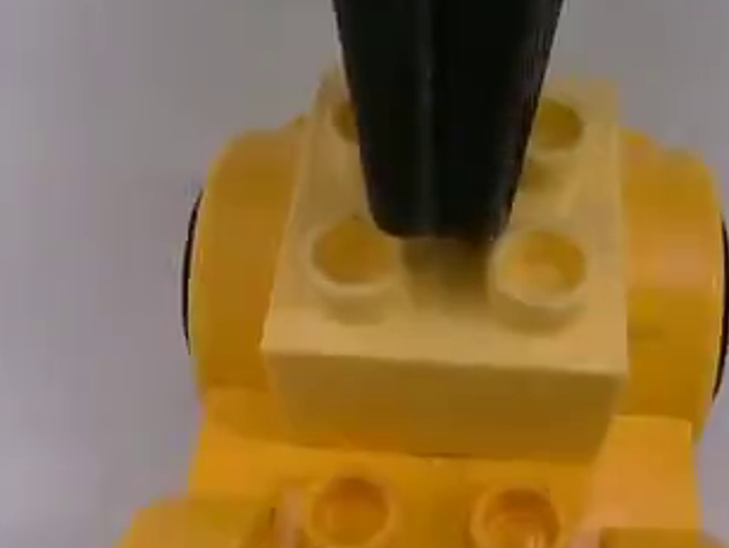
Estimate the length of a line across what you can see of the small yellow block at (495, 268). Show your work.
Actual size ≈ 3.1 cm
Edge pixels: (277, 263), (622, 272)
Size in pixels = sqrt((622 - 277)^2 + (272 - 263)^2) = 345 px
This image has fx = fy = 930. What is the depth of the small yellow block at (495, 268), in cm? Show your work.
Depth = focal length * actual size / size in pixels = 930 * 3.1 / 345 = 8.4 cm
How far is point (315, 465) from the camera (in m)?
0.091
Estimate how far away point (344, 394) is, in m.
0.084
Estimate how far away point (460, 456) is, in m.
0.090
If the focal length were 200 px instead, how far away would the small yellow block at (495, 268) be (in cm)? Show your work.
Depth = focal length * actual size / size in pixels = 200 * 3.1 / 345 = 1.8 cm
